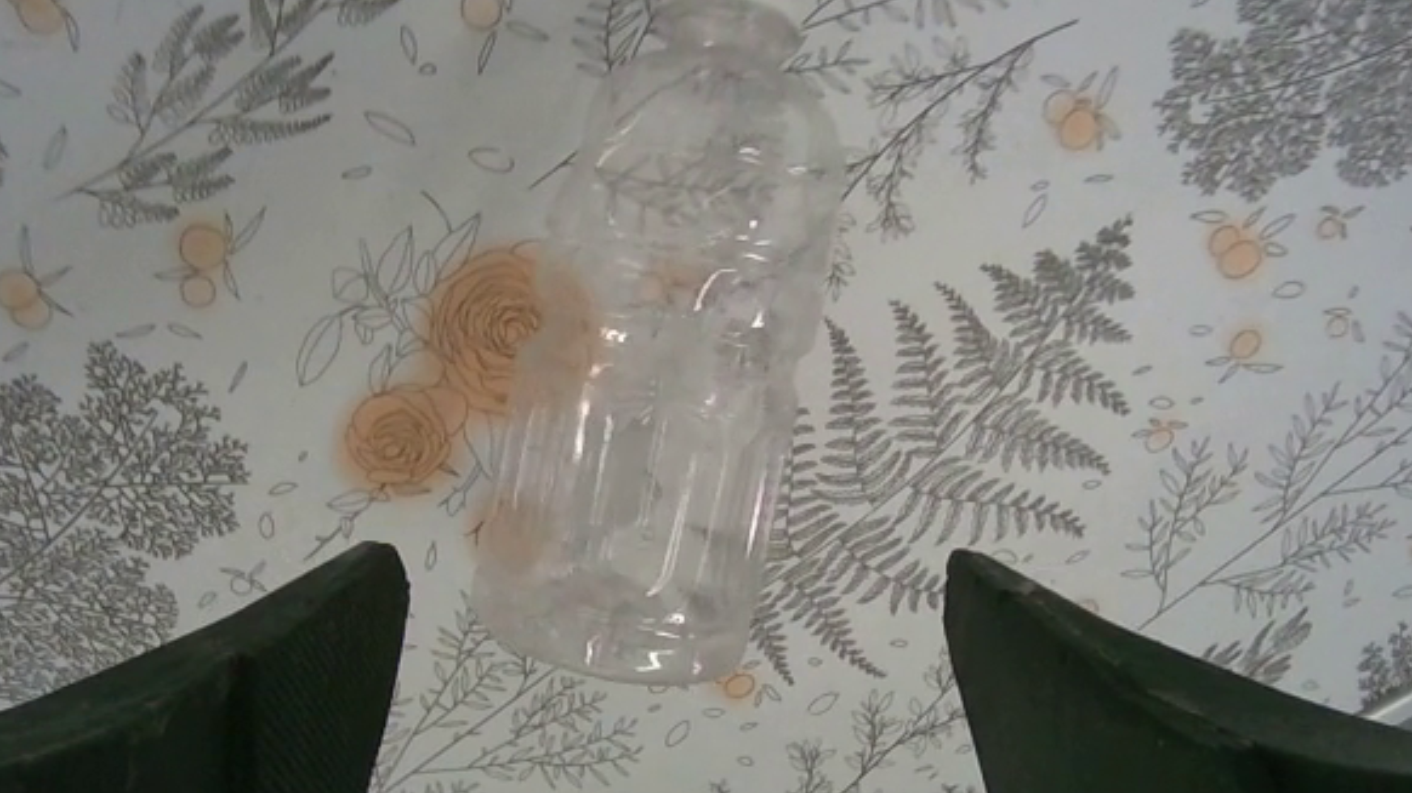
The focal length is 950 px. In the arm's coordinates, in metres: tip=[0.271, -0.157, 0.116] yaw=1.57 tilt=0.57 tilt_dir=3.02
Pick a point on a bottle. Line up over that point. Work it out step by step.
Bottle: at (697, 212)
Spot straight below the gripper: (644, 391)
Error right in the image ≈ 0.014 m
Error up in the image ≈ 0.046 m
Image right, in the arm's axes = (cos(yaw), sin(yaw)) = (cos(1.57), sin(1.57)) = (0.001, 1.000)
Image up, in the arm's axes = (-sin(yaw), cos(yaw)) = (-1.000, 0.001)
Move = error right × image right + error up × image up = 0.014 × (0.001, 1.000) + 0.046 × (-1.000, 0.001) = (-0.046, 0.014) m
Target = tip + move = (0.271, -0.157) + (-0.046, 0.014) = (0.225, -0.143) m
Length of the move = √((-0.046)² + 0.014²) = 0.048 m
Lined up to begin with (within 0.02 m)? 0.048 ≥ 0.02, so no
